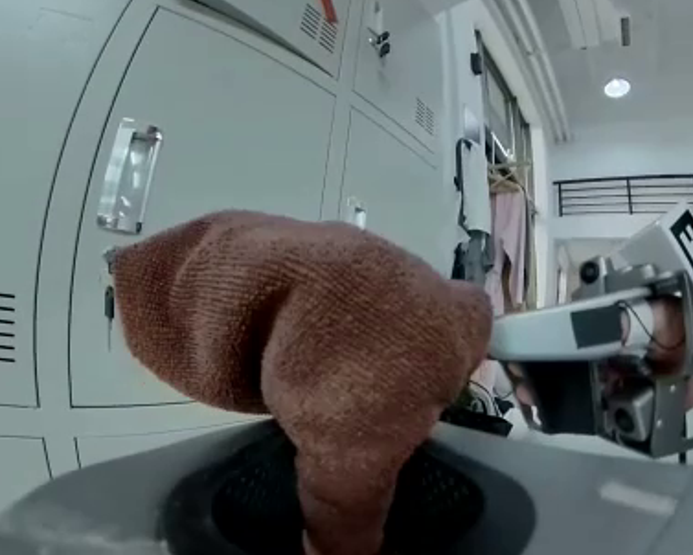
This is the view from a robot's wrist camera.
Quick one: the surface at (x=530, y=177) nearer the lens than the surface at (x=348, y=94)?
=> no
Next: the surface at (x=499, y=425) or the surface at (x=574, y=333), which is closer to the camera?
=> the surface at (x=574, y=333)
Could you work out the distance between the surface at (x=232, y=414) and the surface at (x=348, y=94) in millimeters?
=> approximately 478 mm
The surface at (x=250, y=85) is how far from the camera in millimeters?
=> approximately 278 mm
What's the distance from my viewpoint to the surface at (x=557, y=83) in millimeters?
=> approximately 3333 mm
